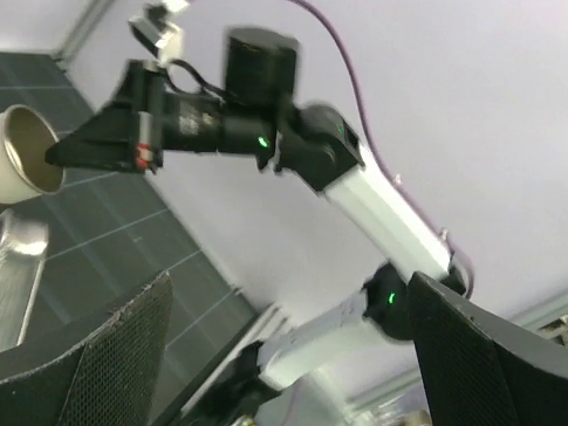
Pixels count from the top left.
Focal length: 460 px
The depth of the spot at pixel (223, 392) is 71.4 centimeters.
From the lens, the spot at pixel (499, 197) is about 80.5 centimeters away.
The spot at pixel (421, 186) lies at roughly 85.0 centimeters from the camera.
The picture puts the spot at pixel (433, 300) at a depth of 11.4 centimeters.
